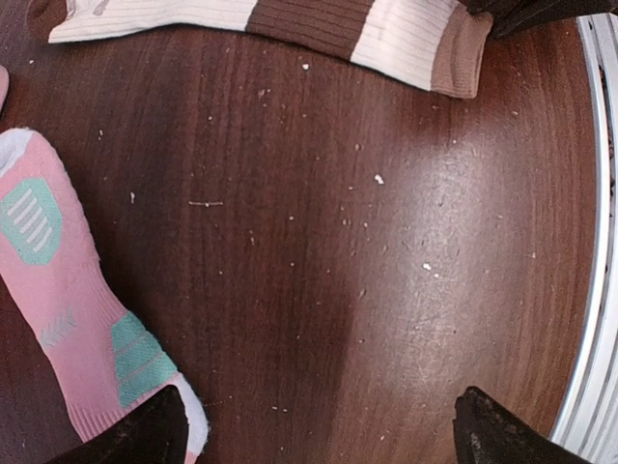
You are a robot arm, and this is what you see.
For this image, is the point at (268, 140) less than 200 millimeters away from the camera? (Y/N)
Y
Can you measure the point at (323, 78) to the point at (268, 140)?
44 millimeters
What distance separates the point at (222, 92) from the point at (503, 274)?
183 millimeters
